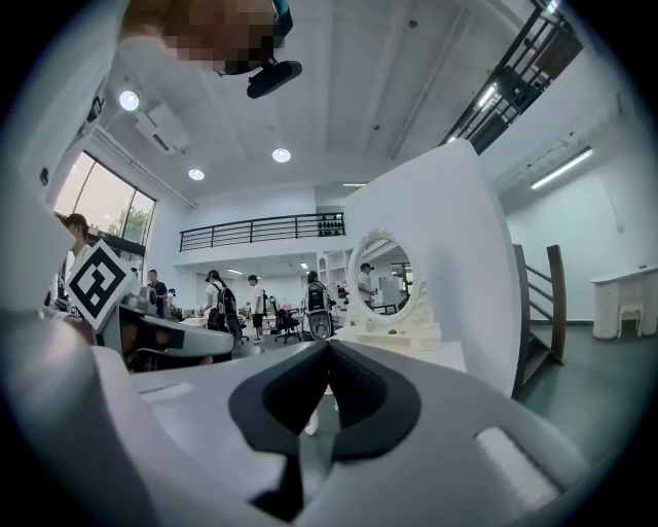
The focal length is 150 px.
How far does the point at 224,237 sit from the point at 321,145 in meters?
4.220

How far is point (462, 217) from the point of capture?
2.631 ft

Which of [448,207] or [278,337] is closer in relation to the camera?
[448,207]

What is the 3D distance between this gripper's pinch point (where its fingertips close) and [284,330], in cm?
443.8

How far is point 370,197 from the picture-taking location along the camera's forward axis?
2.313 m

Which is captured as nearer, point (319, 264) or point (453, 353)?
point (453, 353)

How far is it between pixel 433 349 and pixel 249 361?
1008mm

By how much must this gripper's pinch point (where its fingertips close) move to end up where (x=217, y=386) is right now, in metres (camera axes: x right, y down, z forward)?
(-0.036, -0.004, -0.065)

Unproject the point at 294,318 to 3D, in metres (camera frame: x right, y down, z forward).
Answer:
(-0.883, 1.511, 3.797)

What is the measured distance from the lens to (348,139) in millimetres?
4104

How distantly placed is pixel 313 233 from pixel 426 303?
4.251m

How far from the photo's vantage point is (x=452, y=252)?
2.941 feet

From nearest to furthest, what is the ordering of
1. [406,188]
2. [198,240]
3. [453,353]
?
[453,353] → [406,188] → [198,240]

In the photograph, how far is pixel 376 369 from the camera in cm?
6.4

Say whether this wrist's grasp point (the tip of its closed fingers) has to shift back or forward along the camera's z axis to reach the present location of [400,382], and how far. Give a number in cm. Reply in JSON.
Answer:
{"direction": "back", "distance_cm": 5.5}

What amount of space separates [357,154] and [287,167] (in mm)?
2416

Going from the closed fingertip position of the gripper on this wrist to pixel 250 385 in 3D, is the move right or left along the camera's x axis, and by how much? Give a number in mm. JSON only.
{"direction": "left", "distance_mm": 23}

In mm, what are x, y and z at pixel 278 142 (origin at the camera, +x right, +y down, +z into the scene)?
(-1485, -3424, 3795)

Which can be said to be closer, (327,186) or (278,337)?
(278,337)

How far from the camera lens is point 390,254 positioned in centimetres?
112.3

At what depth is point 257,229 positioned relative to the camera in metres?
4.665

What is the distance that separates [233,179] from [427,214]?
18.746 feet

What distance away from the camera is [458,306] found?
0.833 meters

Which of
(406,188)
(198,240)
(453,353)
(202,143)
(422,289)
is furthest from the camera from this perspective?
(198,240)

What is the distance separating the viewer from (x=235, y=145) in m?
3.504

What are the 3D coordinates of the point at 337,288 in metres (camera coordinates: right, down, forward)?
(0.178, 0.590, 3.118)

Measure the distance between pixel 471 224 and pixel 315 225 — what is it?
4412 millimetres
